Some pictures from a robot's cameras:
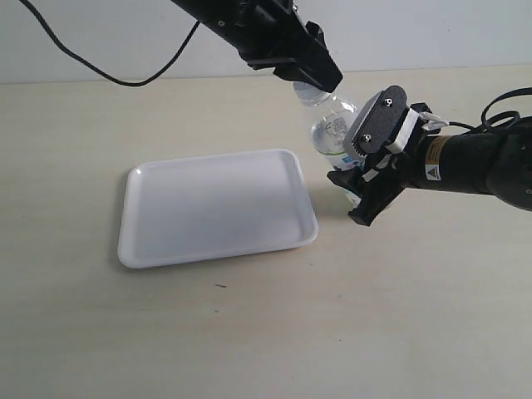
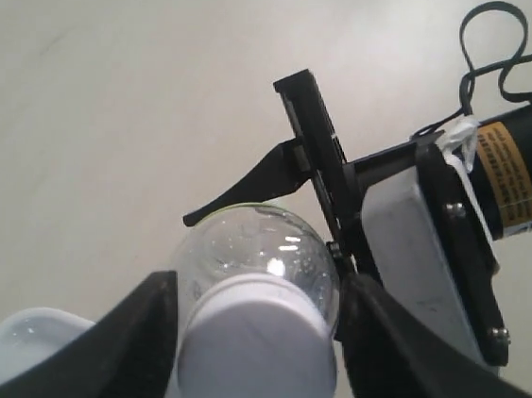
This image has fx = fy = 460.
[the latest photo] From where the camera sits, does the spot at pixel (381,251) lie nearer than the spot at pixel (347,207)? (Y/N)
Y
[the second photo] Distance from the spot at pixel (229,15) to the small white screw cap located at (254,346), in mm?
377
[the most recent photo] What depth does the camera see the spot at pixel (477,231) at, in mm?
179
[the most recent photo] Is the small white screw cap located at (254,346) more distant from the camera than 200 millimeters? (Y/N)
N
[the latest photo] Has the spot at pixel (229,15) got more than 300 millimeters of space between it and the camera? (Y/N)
Y
